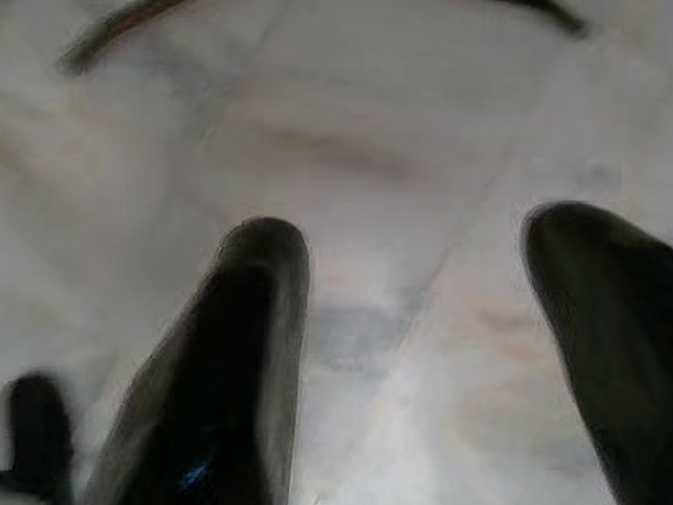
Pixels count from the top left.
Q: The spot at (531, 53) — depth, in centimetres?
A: 71.7 centimetres, roughly.
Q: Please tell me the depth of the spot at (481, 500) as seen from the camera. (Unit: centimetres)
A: 62.5 centimetres from the camera.
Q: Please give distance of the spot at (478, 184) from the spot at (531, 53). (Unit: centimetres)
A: Around 20.9 centimetres, point to point.
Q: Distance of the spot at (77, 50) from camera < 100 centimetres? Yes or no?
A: yes
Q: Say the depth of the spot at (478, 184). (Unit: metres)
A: It's 0.659 metres away.
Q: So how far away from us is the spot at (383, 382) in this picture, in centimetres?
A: It's roughly 63.1 centimetres from the lens.
